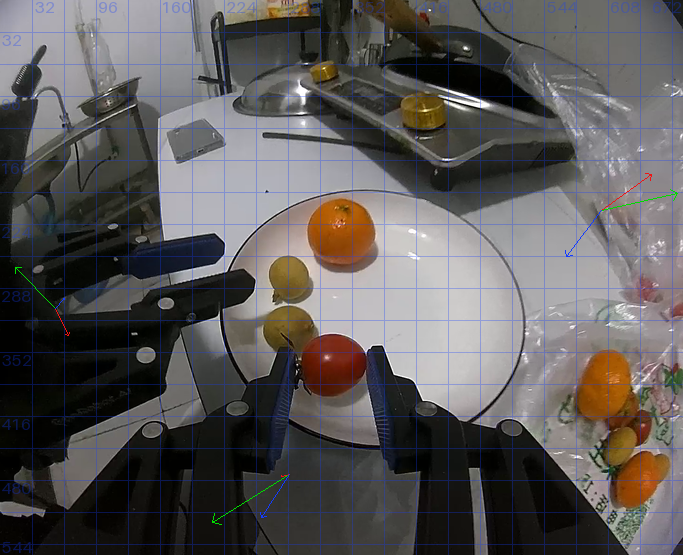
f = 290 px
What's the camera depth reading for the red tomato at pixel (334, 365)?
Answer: Approximately 112 millimeters.
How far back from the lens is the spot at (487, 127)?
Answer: Estimated at 213 millimeters.
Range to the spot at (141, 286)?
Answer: Approximately 1085 millimeters.
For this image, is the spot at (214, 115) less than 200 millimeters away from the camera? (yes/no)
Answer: No.
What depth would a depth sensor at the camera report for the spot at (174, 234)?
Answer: Roughly 232 millimeters from the viewpoint.
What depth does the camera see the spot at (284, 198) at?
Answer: 262 millimeters, roughly.
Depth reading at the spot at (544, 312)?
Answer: That's 162 millimeters.
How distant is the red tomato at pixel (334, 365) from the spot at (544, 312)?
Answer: I'd say 152 millimeters.
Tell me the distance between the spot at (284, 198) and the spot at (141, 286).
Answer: Roughly 1193 millimeters.
